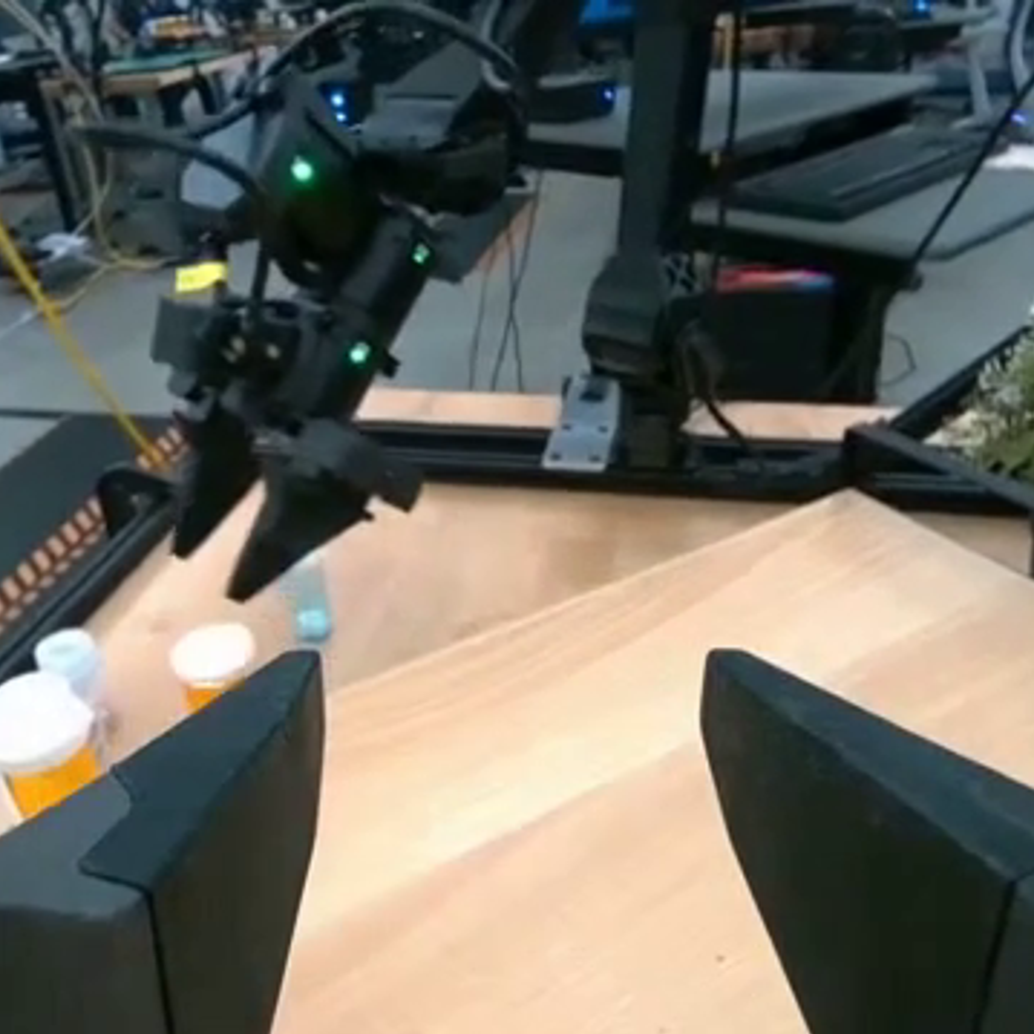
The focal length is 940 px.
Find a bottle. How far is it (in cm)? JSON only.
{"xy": [309, 620], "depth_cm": 60.2}
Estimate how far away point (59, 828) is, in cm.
6.5
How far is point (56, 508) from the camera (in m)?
2.613
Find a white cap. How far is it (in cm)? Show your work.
Position in the image: (214, 652)
Edges: (170, 660), (253, 649)
Apparent size = sqrt((253 - 170)**2 + (660 - 649)**2) = 84 px
True size ~ 4.4 cm
Distance from the camera = focal length * true size / apparent size = 940 * 4.4 / 84 = 49.2 cm
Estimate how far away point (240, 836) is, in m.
0.073
